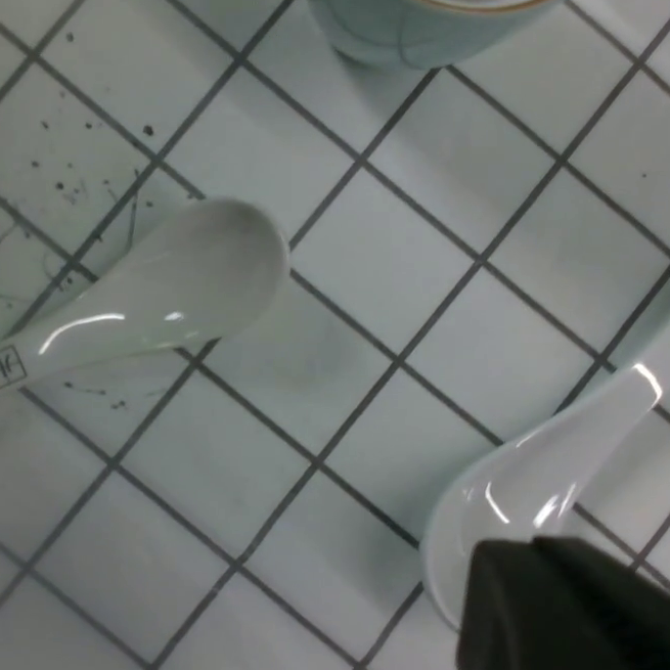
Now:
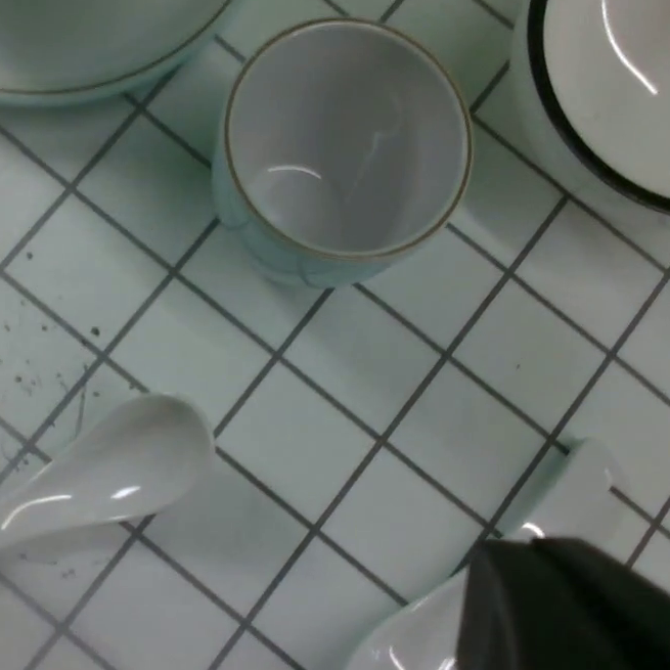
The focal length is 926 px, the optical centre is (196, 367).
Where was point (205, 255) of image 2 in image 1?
[277, 37]
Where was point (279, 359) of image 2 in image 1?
[363, 164]
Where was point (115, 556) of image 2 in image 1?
[171, 387]
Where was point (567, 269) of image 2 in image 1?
out of view
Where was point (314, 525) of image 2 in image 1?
[398, 356]
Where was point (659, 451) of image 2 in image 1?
out of view
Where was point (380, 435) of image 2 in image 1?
[479, 254]
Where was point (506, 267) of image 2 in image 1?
[636, 56]
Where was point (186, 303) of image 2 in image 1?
[255, 96]
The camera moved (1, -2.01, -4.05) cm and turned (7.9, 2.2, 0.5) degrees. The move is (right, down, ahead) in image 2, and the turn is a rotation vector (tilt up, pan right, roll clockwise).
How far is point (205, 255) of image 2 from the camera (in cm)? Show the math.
Match in image 1: (277, 37)
Lens distortion: small
Without the rotation = (277, 37) rotated by (-7.9, -2.2, -0.5) degrees = (237, 175)
Shift in y = 175 − 255 = -80 px
Pixels from centre = 175 − 367 = -192 px
Depth = (focal length × move down − pixels from centre × move ahead) ÷ shift = (926 × (-2.01) − (-192) × (-4.05)) ÷ (-80) = (-1861.26 − 777.6) ÷ (-80) = -2638.86 ÷ (-80) = 33.0 cm
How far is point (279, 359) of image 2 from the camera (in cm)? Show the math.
Match in image 1: (363, 164)
Lens distortion: small
Without the rotation = (363, 164) rotated by (-7.9, -2.2, -0.5) degrees = (322, 294)
Shift in y = 294 − 359 = -65 px
Pixels from centre = 294 − 367 = -73 px
Depth = (focal length × move down − pixels from centre × move ahead) ÷ shift = (926 × (-2.01) − (-73) × (-4.05)) ÷ (-65) = (-1861.26 − 295.65) ÷ (-65) = -2156.91 ÷ (-65) = 33.2 cm
